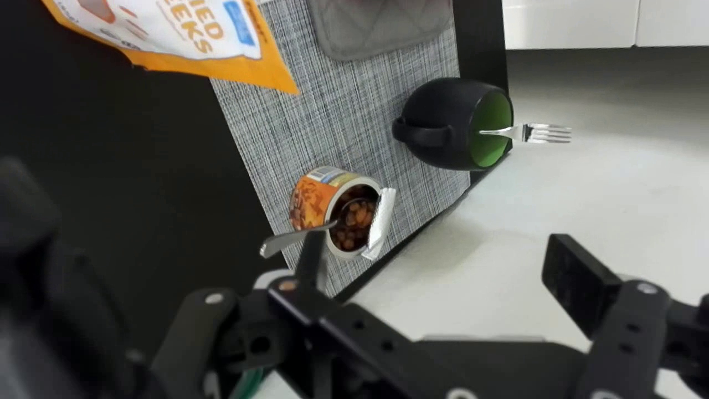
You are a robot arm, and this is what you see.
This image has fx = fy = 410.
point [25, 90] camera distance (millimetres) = 259
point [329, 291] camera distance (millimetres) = 491
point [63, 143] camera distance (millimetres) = 279
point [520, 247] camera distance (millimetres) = 525
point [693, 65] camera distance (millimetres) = 776
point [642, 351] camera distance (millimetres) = 84
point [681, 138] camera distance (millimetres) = 614
